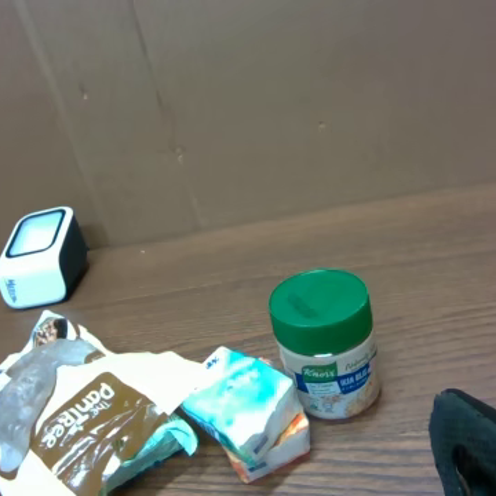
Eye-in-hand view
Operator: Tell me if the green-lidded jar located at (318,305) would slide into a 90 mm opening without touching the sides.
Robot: Yes.
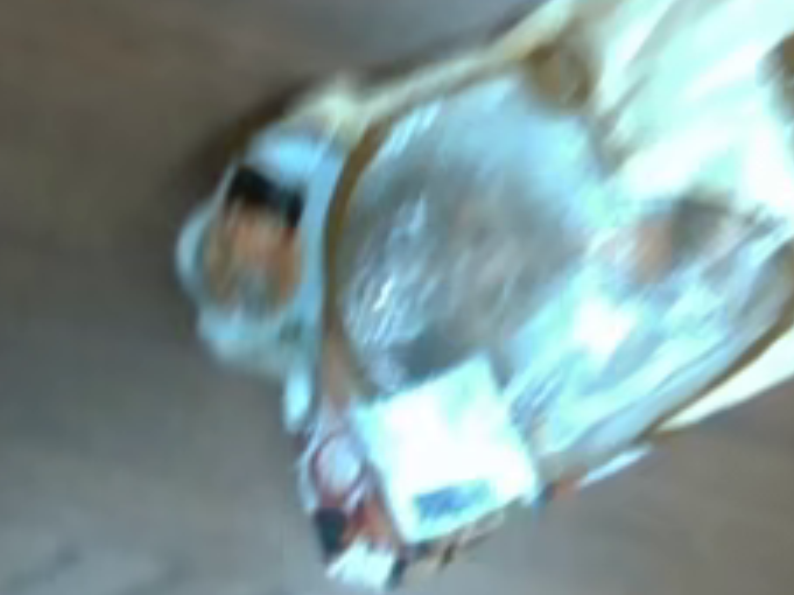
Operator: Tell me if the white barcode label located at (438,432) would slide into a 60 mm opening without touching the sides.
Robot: Yes.
